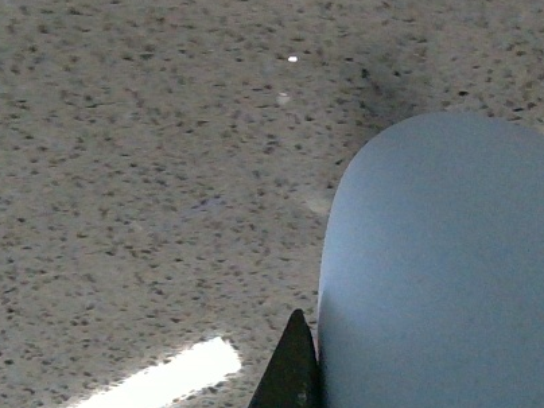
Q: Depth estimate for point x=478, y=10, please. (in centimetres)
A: about 15 cm
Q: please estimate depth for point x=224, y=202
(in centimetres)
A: about 17 cm
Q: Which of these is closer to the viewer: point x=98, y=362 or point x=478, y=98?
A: point x=478, y=98
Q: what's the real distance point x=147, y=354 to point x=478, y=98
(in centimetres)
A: about 14 cm
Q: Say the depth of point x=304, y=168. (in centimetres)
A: about 17 cm
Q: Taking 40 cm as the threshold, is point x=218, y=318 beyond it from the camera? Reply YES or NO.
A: NO
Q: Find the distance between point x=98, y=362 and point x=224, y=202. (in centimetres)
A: about 8 cm
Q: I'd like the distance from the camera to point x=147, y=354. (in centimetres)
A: about 19 cm
